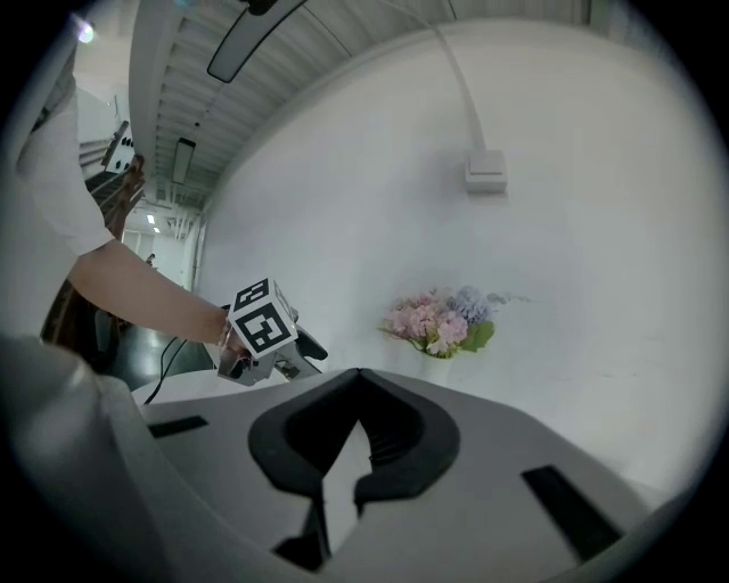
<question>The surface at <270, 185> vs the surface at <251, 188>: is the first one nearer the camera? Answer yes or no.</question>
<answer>yes</answer>
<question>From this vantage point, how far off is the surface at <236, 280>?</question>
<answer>roughly 37.5 in</answer>
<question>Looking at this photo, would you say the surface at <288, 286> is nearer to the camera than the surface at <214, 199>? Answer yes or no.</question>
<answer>yes</answer>
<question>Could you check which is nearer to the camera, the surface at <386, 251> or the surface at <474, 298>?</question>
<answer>the surface at <474, 298></answer>
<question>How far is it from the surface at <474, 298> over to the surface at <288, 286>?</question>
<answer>roughly 23.9 in</answer>
